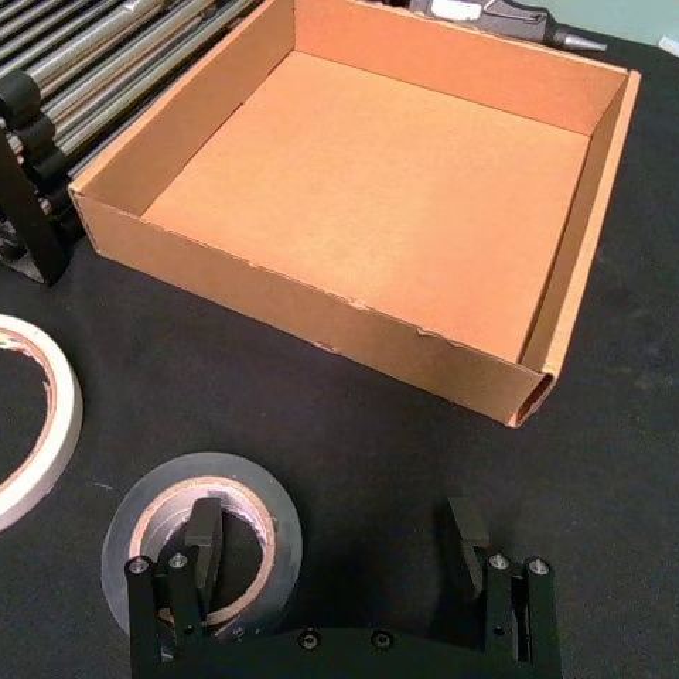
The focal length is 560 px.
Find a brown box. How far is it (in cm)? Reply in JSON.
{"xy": [326, 330], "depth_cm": 21.7}
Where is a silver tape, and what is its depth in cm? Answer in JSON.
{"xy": [280, 501], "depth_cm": 18.0}
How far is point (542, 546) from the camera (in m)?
0.187
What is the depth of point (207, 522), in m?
0.169
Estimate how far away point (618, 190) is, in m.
0.287
